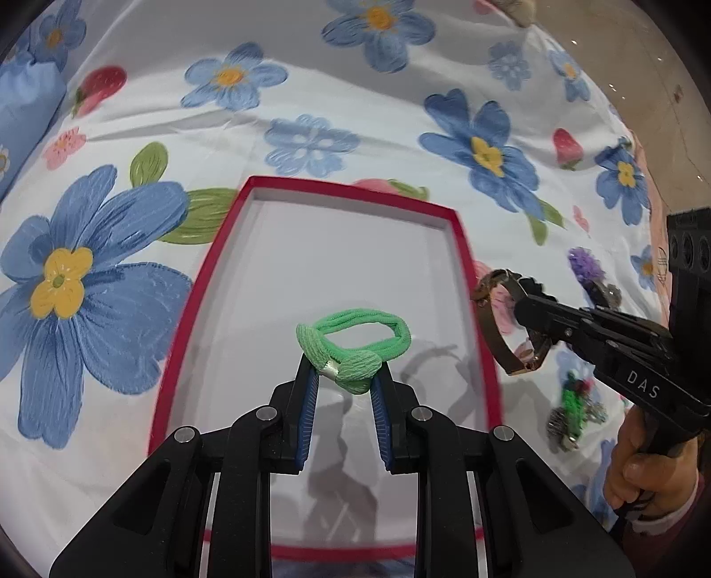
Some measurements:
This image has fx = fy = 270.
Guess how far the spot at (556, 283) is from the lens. 28.4 cm
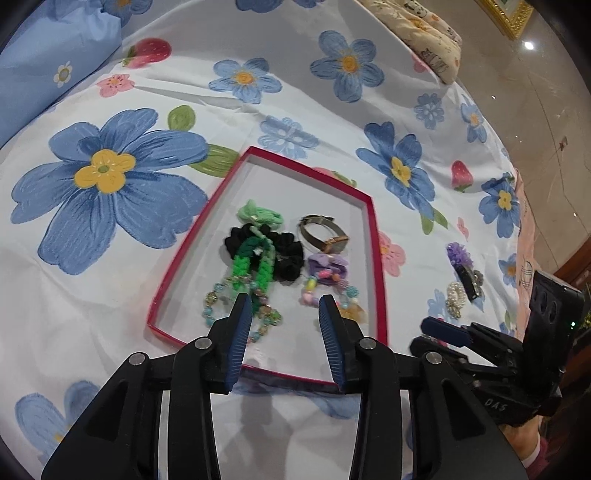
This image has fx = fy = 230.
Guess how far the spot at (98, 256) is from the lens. 15.6 cm
